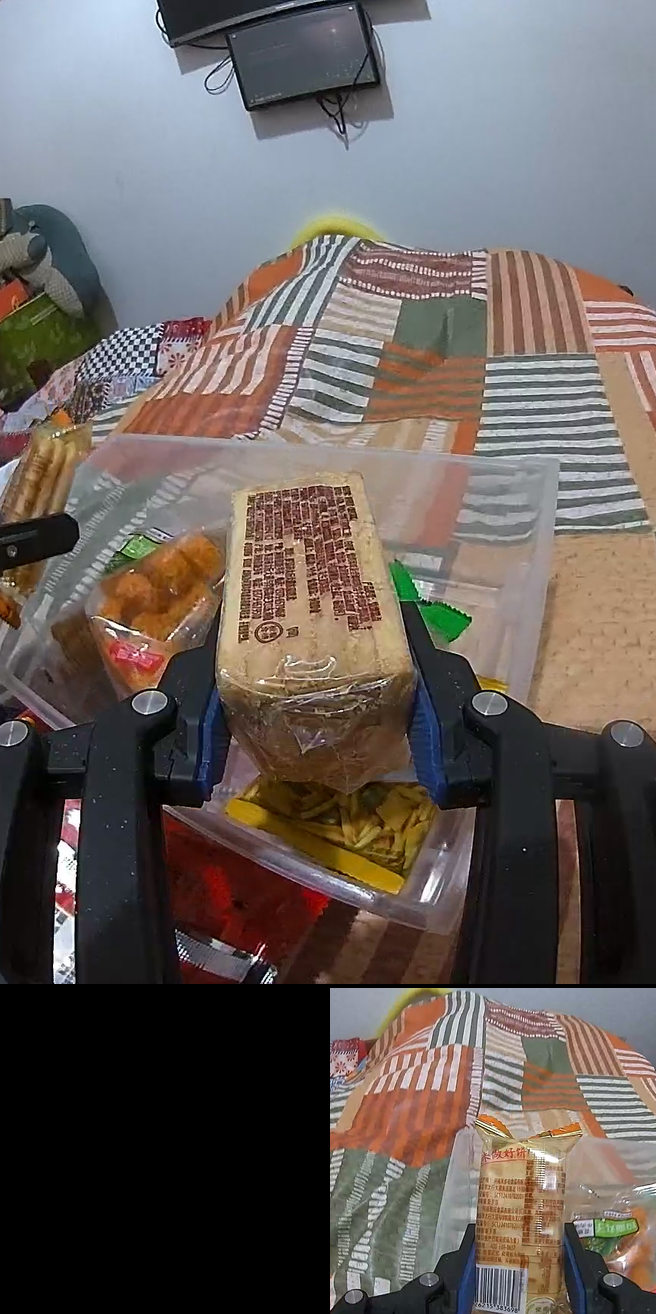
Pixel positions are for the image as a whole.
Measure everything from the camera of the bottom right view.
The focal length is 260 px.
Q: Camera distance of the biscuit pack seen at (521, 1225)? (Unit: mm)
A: Somewhere near 94 millimetres.
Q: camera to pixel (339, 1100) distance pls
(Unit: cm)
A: Roughly 36.9 centimetres from the viewpoint.
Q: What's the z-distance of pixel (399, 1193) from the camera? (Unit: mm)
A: Depth: 204 millimetres.
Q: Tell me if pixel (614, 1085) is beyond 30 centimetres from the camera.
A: yes
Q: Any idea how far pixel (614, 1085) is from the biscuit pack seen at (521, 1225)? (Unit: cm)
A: About 46.4 centimetres, straight-line.
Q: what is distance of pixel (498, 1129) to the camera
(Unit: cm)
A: The camera is 11.7 centimetres from pixel (498, 1129).
